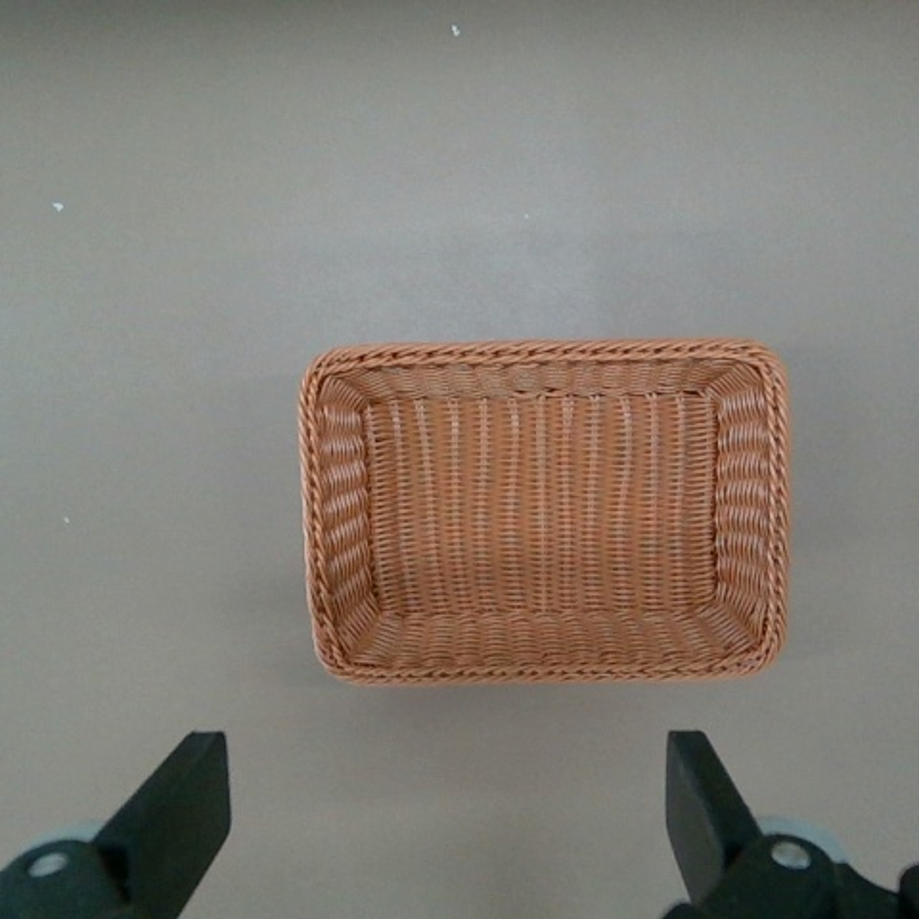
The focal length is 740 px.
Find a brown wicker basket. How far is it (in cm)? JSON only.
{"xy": [531, 508], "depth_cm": 58.5}
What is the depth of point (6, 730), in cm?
61.0
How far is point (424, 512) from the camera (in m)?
0.586
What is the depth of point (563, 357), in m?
0.514
